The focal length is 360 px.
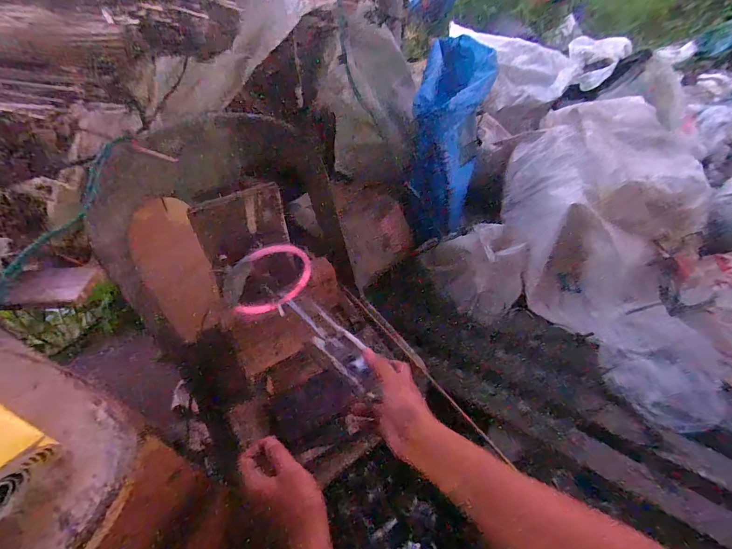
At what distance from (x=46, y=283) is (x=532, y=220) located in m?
1.177

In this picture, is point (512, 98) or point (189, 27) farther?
point (512, 98)

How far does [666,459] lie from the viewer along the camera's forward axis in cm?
86.4

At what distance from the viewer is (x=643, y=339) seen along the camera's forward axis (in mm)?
1029

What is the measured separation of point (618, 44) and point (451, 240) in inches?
82.08

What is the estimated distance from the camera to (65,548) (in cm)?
24.8

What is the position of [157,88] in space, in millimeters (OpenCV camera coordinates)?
(-370, -329, 640)

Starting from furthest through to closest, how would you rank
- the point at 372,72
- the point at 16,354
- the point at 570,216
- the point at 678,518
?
the point at 372,72 → the point at 570,216 → the point at 678,518 → the point at 16,354

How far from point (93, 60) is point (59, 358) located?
0.477 m

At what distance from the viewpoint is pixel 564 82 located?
5.714ft

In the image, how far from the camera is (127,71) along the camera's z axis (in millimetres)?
602

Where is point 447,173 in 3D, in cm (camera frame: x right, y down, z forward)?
(23.4, -28.8, 103.2)

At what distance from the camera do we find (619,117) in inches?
43.22

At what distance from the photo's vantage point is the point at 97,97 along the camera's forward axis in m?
0.583

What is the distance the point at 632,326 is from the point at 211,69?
4.106 feet

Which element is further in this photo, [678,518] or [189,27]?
[678,518]

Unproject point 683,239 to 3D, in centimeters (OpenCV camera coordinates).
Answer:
(91.8, -10.2, 104.3)

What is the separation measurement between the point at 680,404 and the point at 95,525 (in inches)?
47.30

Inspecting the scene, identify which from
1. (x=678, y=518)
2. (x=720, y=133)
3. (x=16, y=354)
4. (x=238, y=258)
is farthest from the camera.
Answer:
(x=720, y=133)

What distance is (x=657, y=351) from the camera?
1.004 metres

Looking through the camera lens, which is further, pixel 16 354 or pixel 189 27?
pixel 189 27

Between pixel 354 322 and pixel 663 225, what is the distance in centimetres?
94.8

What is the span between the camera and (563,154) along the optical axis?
1.134m
